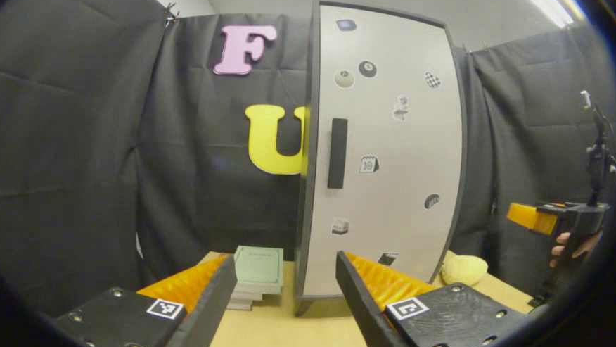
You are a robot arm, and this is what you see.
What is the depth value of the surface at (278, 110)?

90.1 cm

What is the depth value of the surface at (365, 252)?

48.4 cm

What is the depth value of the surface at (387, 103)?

44.4 cm

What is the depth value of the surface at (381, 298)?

9.4 cm

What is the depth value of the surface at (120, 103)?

62.7 cm

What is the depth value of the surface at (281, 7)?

194.8 cm

